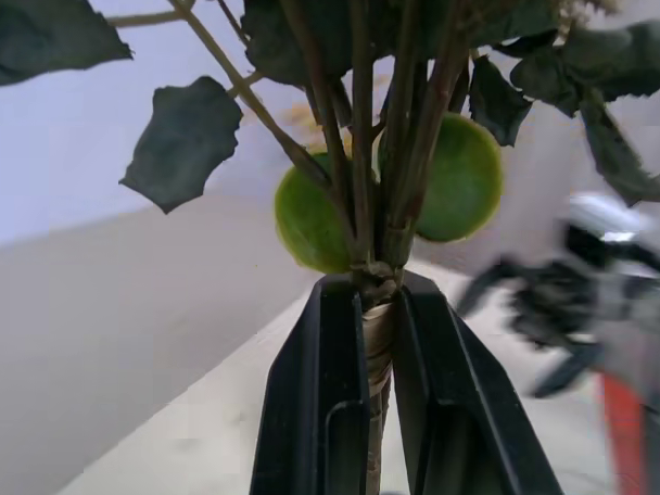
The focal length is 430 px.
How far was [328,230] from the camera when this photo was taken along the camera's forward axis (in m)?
0.091

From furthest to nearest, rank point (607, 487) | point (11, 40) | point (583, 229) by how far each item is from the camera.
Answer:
point (607, 487), point (583, 229), point (11, 40)

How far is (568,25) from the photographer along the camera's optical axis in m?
0.086

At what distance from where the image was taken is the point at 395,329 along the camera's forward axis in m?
0.086

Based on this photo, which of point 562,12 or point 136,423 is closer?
point 562,12

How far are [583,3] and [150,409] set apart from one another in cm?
42.1

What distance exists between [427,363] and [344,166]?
0.040 m

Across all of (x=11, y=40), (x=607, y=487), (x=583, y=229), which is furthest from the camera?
(x=607, y=487)

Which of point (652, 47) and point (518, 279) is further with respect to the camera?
point (518, 279)

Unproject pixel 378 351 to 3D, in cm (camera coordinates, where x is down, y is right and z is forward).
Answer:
(2.2, 1.0, 8.9)

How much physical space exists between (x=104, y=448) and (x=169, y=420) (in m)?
0.056

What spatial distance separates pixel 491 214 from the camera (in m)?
0.092

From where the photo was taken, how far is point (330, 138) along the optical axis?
8.4cm

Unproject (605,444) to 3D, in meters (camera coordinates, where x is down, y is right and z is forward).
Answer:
(0.205, 0.285, 0.438)

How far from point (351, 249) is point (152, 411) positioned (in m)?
0.374

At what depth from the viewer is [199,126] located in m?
0.100

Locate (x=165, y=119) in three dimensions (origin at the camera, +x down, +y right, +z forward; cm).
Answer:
(-3.0, -3.8, 9.9)

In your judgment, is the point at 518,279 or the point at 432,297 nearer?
the point at 432,297

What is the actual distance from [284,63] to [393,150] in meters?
0.026

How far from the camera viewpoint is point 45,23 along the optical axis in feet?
0.287

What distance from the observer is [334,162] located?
0.274 feet

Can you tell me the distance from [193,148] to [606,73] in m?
0.096

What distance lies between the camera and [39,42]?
8.9 cm
